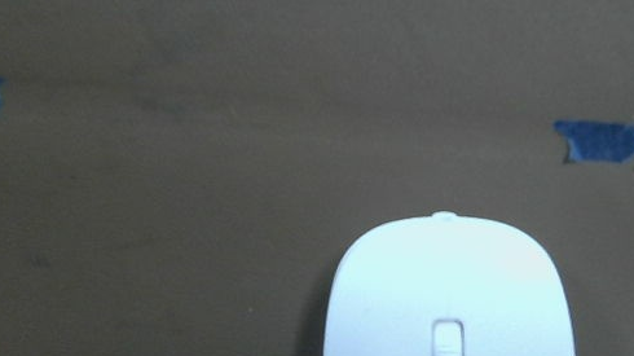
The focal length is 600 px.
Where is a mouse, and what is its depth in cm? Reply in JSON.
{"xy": [449, 310], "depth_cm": 12.8}
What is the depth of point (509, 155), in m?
0.152
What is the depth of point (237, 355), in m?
0.160
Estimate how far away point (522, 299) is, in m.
0.129
